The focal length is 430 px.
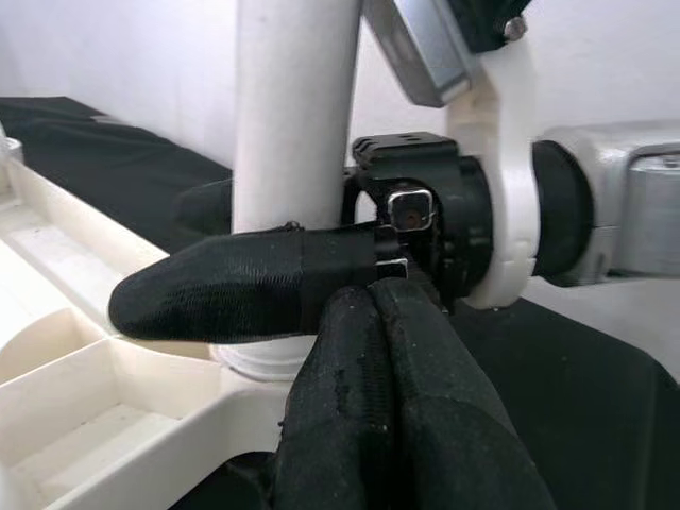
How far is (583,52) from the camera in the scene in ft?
0.96

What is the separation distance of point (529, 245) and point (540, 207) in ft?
0.04

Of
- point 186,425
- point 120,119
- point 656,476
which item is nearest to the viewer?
point 186,425

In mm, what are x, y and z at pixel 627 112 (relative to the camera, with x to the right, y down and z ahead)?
(190, -97, 288)

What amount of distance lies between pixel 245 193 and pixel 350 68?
0.134 ft

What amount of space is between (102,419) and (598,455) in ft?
0.79

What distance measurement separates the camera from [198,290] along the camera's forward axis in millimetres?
95

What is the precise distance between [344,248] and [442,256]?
3.2 centimetres

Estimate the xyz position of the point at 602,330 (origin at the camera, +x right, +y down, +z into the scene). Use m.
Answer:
(0.203, 0.058, 0.338)

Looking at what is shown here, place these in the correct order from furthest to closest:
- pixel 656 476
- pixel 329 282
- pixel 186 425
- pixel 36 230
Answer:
pixel 36 230, pixel 656 476, pixel 186 425, pixel 329 282

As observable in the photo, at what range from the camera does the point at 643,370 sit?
287mm

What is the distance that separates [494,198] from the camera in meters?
0.12

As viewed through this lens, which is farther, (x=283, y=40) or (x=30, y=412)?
(x=30, y=412)

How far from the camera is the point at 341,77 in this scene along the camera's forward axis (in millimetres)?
103

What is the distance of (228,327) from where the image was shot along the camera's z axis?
0.321 feet

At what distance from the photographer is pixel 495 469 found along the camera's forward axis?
0.05m

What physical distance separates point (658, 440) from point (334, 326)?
250 mm

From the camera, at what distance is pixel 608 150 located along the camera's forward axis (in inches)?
4.62

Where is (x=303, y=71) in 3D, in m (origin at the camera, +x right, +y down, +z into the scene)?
(-0.009, -0.043, 0.100)

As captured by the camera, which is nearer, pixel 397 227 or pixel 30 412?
pixel 397 227

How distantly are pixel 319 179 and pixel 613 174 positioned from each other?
8.0cm

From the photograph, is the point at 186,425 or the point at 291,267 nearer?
the point at 291,267

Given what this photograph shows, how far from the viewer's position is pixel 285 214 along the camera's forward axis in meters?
0.11
